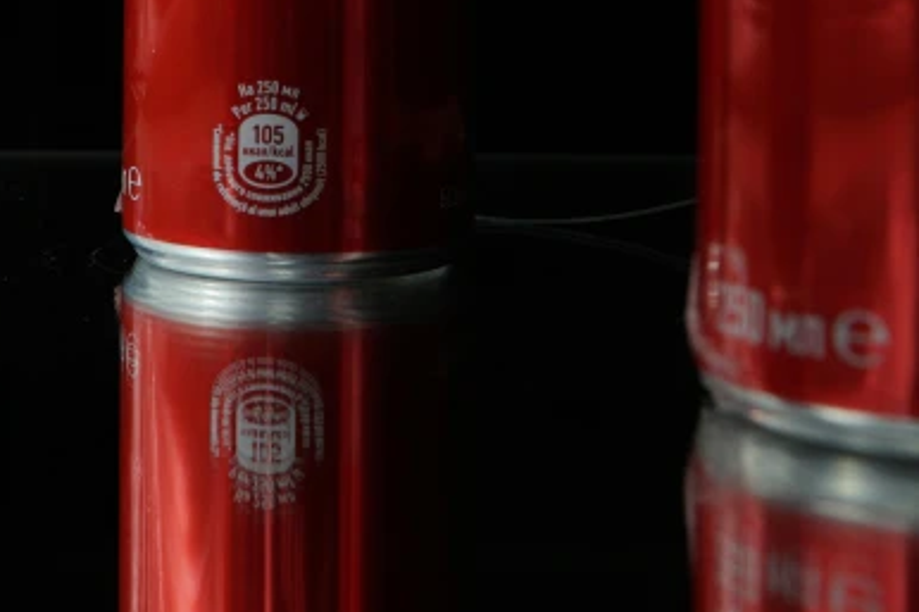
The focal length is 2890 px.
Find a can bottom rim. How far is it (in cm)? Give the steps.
Position in the image: (286, 263)
Endpoints: (129, 244), (446, 260)
Apparent size = √((446 − 129)² + (260 − 244)²) = 317 px
True size ≈ 4.5 cm
Distance from the camera = focal length × true size ÷ apparent size = 2890 × 4.5 ÷ 317 = 41.0 cm
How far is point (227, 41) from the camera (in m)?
0.41
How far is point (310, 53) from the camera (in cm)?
41.1
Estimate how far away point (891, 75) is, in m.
0.33
